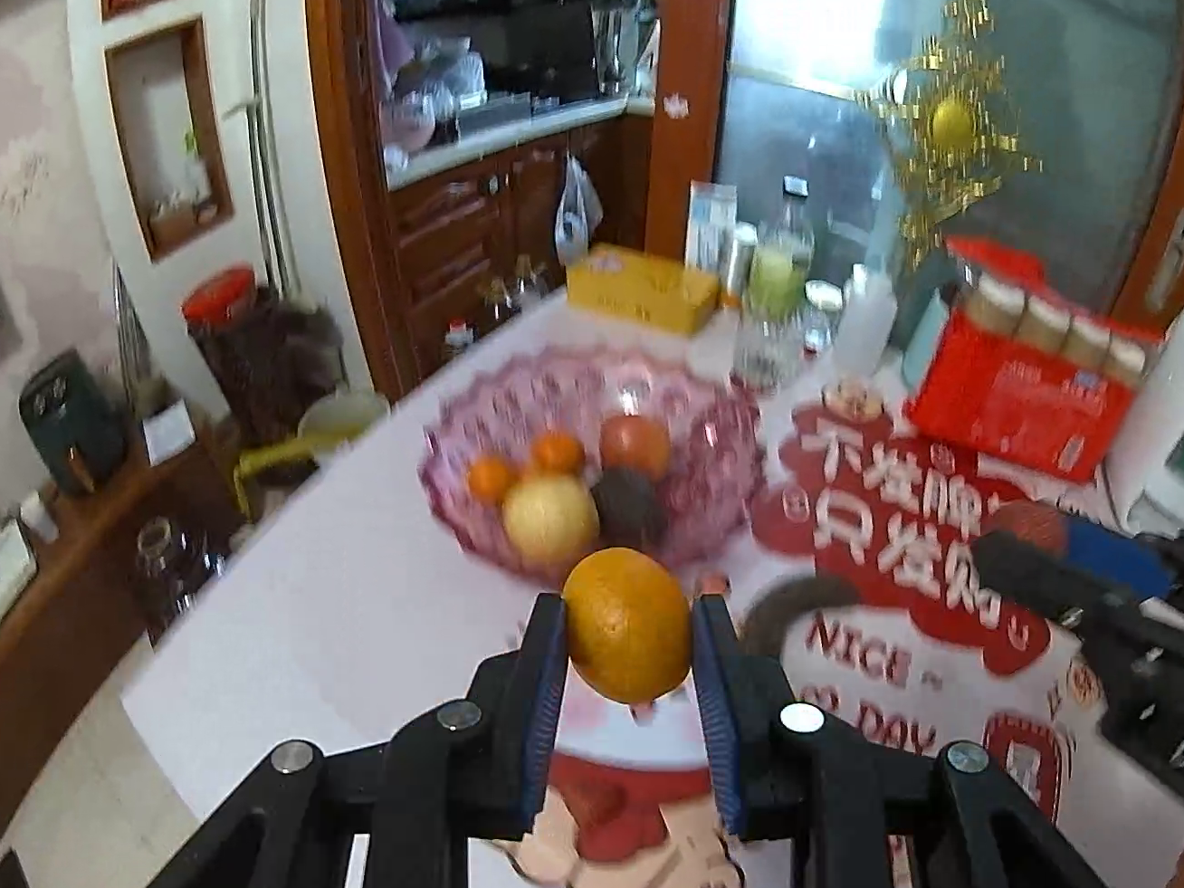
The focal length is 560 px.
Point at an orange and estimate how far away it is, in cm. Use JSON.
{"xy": [625, 611], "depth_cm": 11.1}
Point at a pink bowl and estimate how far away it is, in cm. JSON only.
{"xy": [570, 391], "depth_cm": 53.2}
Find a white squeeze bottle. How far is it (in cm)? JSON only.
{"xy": [862, 333], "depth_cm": 61.3}
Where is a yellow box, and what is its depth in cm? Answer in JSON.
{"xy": [661, 292], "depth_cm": 66.3}
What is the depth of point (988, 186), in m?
0.51
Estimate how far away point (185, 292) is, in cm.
109.3
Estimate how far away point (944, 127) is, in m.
0.50
